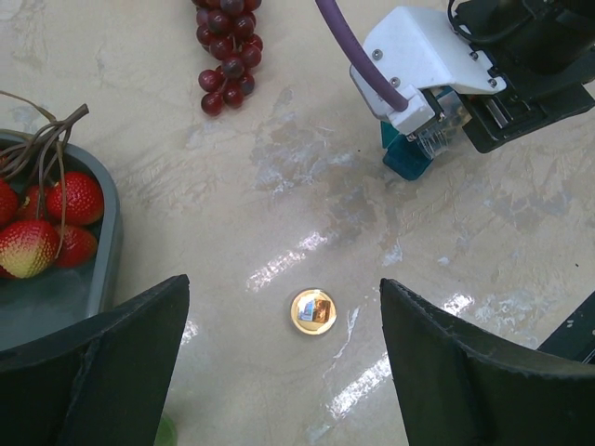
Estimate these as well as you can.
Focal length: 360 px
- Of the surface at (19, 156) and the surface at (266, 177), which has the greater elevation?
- It's the surface at (19, 156).
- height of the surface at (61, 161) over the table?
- Its height is 2.7 inches.
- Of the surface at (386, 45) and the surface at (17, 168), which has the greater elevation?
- The surface at (386, 45) is higher.
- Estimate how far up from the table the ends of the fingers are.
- The drop is 6.6 inches.
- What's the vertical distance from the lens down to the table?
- It's 12.4 inches up.
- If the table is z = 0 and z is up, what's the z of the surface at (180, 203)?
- Its height is 0.0 inches.
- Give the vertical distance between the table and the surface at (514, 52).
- Its height is 6.1 inches.
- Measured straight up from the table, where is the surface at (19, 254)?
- It's 2.8 inches up.
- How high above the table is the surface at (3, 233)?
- Its height is 2.9 inches.
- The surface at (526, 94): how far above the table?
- It's 5.9 inches up.
